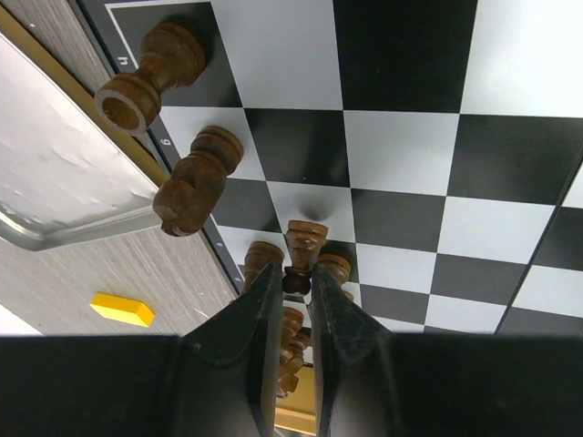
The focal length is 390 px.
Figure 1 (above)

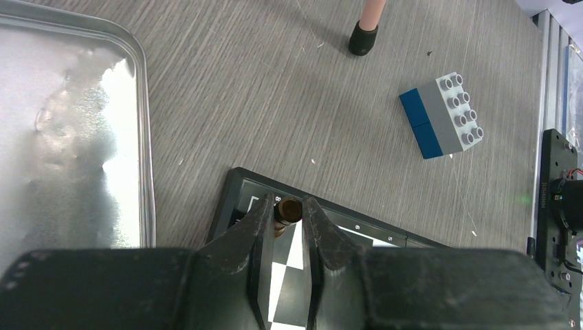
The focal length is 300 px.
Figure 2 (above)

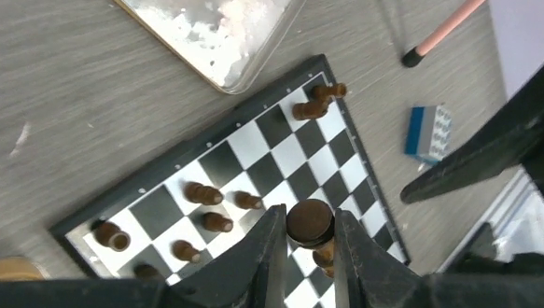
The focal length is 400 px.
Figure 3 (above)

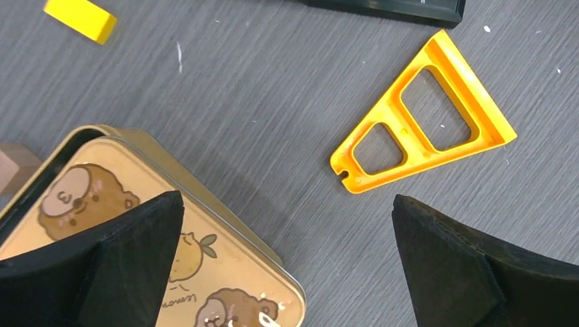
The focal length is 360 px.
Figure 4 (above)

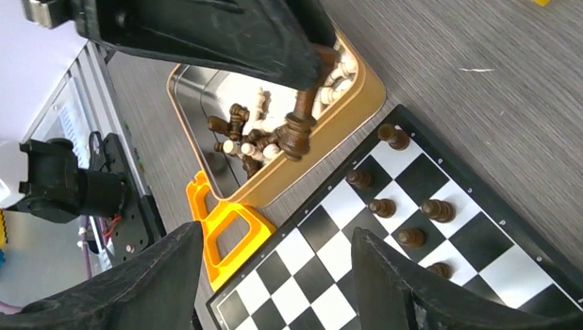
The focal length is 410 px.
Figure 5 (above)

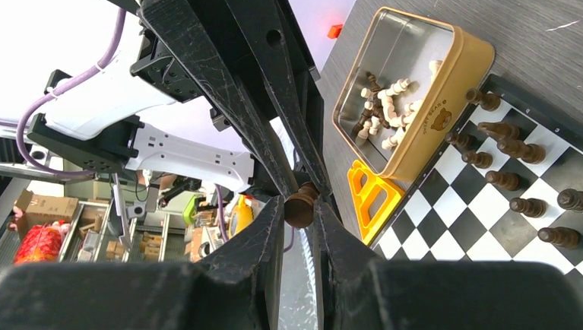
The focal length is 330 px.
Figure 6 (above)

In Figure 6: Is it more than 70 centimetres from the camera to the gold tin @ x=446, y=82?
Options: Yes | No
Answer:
No
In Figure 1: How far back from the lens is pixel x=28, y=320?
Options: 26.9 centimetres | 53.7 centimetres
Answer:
53.7 centimetres
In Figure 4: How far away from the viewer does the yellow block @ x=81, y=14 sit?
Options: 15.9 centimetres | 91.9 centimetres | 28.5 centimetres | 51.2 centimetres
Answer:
28.5 centimetres
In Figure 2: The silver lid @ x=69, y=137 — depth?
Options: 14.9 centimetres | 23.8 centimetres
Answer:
14.9 centimetres
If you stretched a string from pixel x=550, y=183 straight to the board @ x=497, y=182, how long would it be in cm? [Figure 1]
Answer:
1.4 centimetres.
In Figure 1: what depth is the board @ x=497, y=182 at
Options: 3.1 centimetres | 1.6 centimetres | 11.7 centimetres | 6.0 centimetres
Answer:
11.7 centimetres
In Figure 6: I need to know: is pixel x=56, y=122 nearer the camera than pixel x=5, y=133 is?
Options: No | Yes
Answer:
Yes
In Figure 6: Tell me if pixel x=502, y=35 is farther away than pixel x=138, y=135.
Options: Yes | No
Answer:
No
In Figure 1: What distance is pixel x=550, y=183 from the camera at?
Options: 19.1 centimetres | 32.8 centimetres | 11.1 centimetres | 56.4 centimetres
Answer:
11.1 centimetres
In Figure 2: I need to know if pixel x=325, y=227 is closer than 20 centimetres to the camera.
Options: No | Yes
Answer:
Yes
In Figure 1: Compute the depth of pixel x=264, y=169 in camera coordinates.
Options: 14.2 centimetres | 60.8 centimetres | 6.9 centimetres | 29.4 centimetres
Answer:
14.2 centimetres
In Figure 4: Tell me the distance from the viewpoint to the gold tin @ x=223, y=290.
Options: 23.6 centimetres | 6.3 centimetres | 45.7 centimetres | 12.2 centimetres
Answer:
23.6 centimetres
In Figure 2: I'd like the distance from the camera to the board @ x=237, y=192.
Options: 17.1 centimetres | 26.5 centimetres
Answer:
17.1 centimetres
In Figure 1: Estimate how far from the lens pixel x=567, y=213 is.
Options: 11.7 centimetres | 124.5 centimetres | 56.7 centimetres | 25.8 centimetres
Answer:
11.7 centimetres
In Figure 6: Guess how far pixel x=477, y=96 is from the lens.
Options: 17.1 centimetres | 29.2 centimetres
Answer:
29.2 centimetres
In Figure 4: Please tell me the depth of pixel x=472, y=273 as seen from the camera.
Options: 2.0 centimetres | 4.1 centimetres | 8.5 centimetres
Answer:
8.5 centimetres
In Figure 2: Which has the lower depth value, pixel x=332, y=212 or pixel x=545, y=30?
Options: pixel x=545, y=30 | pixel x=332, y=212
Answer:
pixel x=332, y=212
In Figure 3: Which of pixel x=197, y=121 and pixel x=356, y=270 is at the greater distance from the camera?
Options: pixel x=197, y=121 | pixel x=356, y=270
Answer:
pixel x=197, y=121
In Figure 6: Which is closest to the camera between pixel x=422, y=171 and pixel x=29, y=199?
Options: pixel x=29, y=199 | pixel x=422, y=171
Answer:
pixel x=422, y=171
